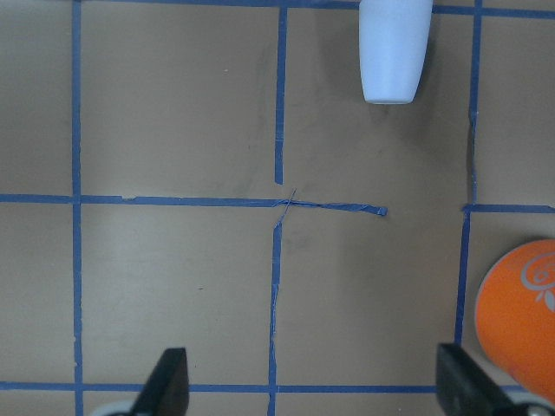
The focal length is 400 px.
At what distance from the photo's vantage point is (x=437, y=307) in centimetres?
51.5

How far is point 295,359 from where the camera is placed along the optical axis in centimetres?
51.5

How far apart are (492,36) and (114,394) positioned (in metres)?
0.65

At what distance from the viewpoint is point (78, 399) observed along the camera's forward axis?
51.1cm

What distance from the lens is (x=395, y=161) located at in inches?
19.62

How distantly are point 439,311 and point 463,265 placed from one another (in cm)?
6.6

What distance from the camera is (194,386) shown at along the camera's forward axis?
1.686 ft

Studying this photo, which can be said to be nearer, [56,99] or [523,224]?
[56,99]

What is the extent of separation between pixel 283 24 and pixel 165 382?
0.45 meters

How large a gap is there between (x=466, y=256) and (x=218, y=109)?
1.185 feet

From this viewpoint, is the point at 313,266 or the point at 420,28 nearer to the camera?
the point at 420,28

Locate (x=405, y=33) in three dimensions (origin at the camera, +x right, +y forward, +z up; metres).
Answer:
(0.132, 0.420, 0.184)

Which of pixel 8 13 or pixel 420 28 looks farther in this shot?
pixel 8 13

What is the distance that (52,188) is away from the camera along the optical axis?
1.595ft

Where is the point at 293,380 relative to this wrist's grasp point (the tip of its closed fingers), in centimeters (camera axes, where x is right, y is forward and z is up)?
(0.7, 35.7, -16.3)

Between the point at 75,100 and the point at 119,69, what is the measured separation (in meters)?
0.07

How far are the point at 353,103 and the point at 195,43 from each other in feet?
0.66

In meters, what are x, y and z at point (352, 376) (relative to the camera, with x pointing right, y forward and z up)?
(0.095, 0.519, -0.216)

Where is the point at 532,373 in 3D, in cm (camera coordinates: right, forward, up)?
(25.5, 40.2, -16.6)

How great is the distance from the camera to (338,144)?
19.46 inches

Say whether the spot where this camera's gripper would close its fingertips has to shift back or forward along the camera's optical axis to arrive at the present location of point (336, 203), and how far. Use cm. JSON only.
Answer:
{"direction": "forward", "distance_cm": 33.9}

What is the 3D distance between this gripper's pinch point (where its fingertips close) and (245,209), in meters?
0.34

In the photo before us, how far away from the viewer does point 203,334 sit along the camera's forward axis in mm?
508

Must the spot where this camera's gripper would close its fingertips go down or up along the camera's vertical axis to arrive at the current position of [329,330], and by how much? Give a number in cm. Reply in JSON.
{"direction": "down", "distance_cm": 9.7}

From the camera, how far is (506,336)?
0.44 metres
